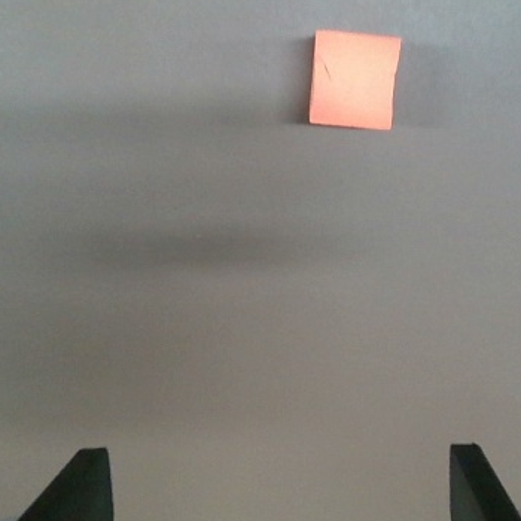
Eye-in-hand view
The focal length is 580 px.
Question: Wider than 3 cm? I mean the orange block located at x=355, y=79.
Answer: Yep

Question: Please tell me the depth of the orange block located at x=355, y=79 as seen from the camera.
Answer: The camera sees the orange block located at x=355, y=79 at a depth of 41.3 cm.

